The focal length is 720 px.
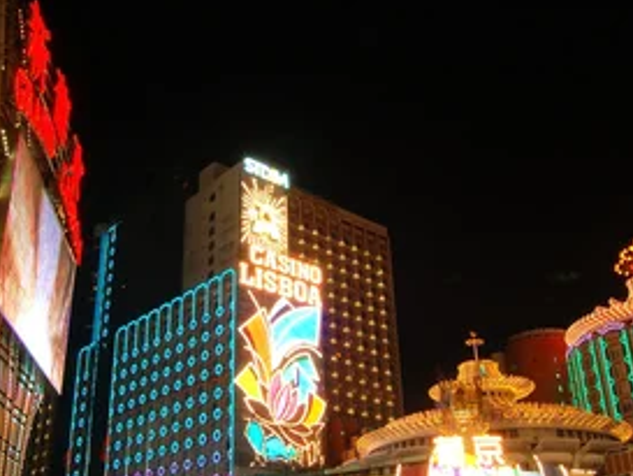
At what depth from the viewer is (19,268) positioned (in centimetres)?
2200

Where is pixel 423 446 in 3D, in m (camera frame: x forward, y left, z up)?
(69.63, -10.16, -20.30)

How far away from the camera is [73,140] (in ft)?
109

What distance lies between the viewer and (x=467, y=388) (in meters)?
61.3

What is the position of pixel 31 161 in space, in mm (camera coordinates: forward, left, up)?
(23161, 9327, 2460)

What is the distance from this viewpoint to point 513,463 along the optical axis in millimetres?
56163

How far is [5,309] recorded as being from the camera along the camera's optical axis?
2087cm

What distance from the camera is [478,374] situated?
64.3m

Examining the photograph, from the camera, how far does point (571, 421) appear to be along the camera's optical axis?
6986 cm

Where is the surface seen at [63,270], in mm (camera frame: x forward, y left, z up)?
(30505, 10962, -1437)

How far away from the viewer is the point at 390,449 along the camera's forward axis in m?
73.5

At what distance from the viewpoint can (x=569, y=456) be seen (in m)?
66.5
